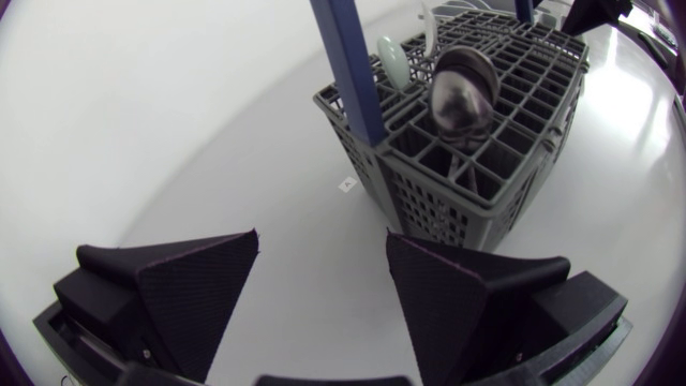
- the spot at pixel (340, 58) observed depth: 9 cm
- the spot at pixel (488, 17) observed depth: 17 cm
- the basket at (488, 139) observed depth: 10 cm
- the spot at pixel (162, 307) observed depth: 4 cm
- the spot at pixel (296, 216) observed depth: 27 cm
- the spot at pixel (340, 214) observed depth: 25 cm
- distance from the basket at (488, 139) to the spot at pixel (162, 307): 14 cm
